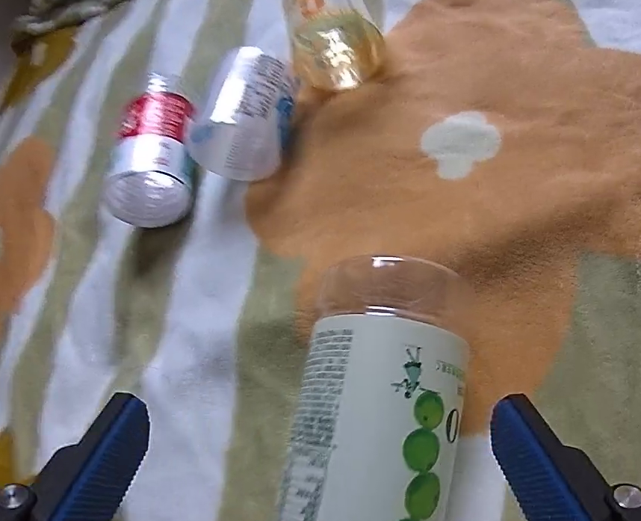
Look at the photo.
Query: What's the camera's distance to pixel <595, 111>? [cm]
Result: Looks like 19.0 centimetres.
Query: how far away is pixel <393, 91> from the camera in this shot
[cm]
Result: About 27.3 centimetres from the camera.
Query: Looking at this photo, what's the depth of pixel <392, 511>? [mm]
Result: 124 millimetres from the camera.
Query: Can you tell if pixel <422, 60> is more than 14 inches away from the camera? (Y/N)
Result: N
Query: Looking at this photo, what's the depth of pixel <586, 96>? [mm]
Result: Pixel <586, 96> sits about 196 millimetres away.
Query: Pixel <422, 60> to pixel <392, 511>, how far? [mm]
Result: About 258 millimetres apart.
